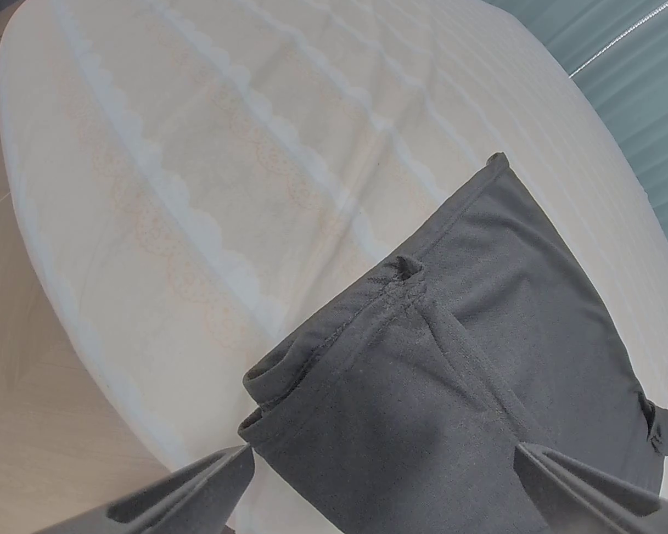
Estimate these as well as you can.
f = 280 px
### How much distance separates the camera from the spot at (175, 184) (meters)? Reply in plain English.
Seen from the camera, the spot at (175, 184) lies at a depth of 0.144 meters.

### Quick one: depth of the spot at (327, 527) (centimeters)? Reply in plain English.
Measured from the camera, the spot at (327, 527) is 10.6 centimeters away.

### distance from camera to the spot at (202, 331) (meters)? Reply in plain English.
Looking through the camera, the spot at (202, 331) is about 0.125 meters away.

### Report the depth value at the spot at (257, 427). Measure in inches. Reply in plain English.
The estimated depth of the spot at (257, 427) from the camera is 4.4 inches.

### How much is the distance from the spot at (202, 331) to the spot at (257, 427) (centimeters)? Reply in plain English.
The segment joining the spot at (202, 331) and the spot at (257, 427) has a length of 4.9 centimeters.

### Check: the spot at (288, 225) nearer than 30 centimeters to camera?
Yep

